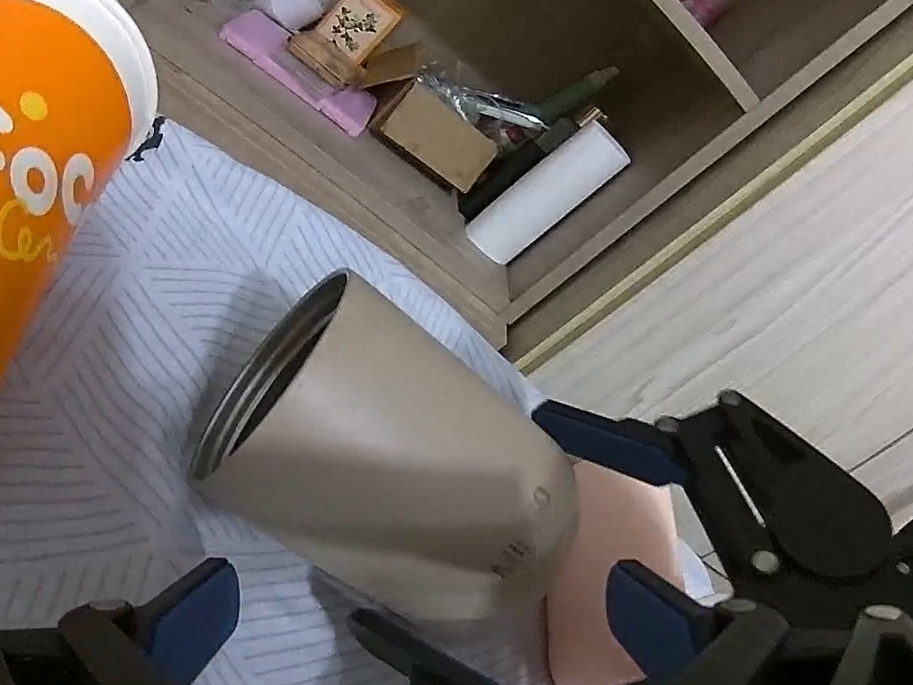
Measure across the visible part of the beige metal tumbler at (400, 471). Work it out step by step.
Actual size: about 7.0 cm
Edges: (324, 571), (475, 374)
Size in the image = sqrt((475 - 324)^2 + (571 - 374)^2) = 248 px
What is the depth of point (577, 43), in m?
0.708
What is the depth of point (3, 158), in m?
0.119
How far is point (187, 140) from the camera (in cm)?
24.9
